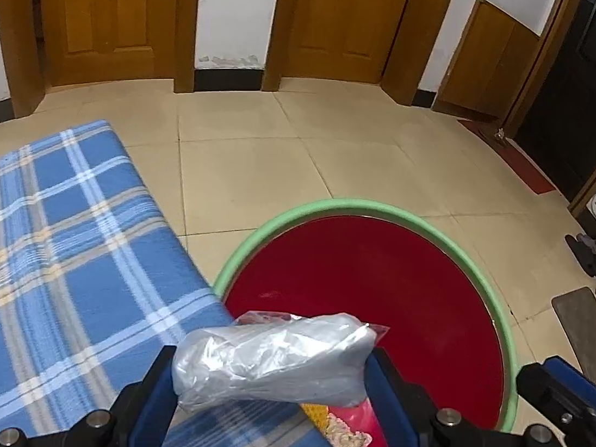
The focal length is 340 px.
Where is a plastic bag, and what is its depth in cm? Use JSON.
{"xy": [271, 356], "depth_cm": 10.8}
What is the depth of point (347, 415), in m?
0.401
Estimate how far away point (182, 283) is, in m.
0.188
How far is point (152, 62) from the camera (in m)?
1.486
